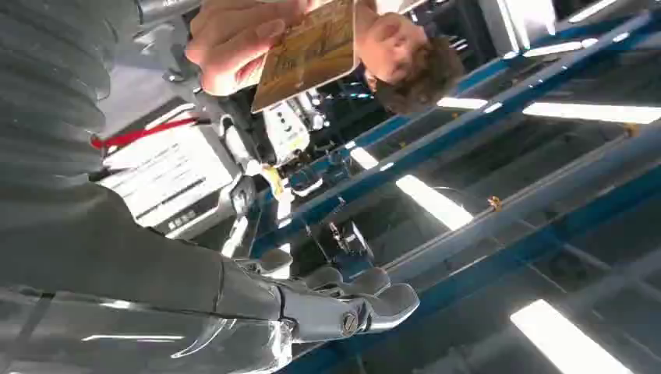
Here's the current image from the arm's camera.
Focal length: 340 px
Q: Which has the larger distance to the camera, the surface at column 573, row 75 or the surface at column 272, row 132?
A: The more distant is the surface at column 573, row 75.
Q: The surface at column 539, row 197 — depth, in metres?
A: 2.23 m, roughly.
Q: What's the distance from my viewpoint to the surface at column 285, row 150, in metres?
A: Maybe 1.98 m.
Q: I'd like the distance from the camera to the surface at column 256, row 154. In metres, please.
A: Roughly 1.99 m from the viewpoint.
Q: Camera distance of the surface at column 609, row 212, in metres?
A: Roughly 1.99 m.
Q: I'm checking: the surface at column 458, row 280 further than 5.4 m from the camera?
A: no
